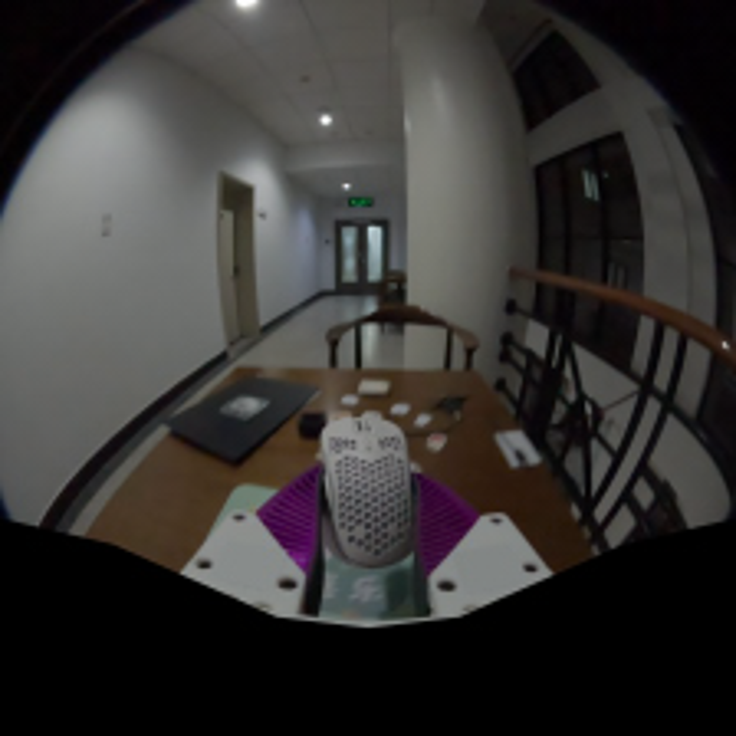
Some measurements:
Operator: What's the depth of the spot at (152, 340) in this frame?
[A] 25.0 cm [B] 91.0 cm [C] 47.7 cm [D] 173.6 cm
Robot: D
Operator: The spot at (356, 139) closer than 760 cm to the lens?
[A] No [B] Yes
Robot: B
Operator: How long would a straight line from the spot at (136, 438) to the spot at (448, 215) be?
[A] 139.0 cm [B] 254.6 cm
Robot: B
